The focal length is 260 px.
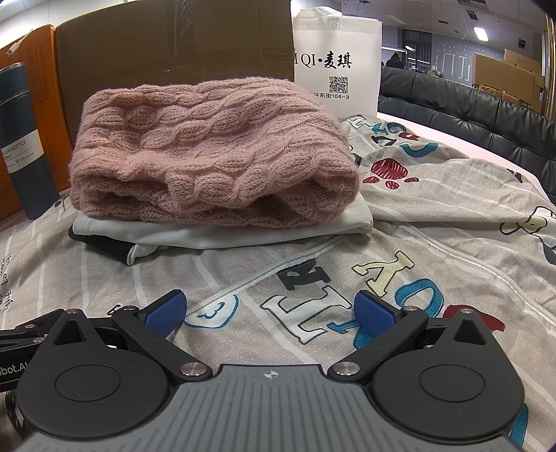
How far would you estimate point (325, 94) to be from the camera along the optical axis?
0.532m

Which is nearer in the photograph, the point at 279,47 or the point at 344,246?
the point at 344,246

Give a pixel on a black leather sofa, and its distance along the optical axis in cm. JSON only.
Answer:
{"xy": [462, 115], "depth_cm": 99.0}

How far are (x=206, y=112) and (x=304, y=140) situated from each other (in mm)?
89

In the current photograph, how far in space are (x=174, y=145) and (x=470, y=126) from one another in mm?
1452

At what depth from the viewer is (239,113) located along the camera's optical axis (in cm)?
18.5

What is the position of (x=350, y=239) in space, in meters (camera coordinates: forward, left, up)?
(0.189, -0.062, -0.006)

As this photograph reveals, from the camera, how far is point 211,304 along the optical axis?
0.147m

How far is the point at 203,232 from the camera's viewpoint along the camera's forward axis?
178mm

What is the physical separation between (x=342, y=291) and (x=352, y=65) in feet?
1.740

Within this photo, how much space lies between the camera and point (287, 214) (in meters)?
0.179

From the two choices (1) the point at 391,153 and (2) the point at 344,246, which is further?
(1) the point at 391,153

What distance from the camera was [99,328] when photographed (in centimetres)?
7.3

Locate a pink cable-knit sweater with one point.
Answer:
(212, 153)

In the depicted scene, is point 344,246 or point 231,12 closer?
point 344,246

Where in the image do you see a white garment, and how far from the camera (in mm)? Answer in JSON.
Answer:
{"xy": [222, 231], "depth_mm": 180}

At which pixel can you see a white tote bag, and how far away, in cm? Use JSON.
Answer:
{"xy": [337, 59], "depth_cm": 46.1}

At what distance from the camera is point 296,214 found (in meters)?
0.177

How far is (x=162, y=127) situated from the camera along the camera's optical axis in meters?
0.184

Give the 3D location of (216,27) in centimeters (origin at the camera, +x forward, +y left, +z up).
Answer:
(32.2, 8.5, 33.4)

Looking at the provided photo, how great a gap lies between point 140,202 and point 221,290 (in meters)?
0.085
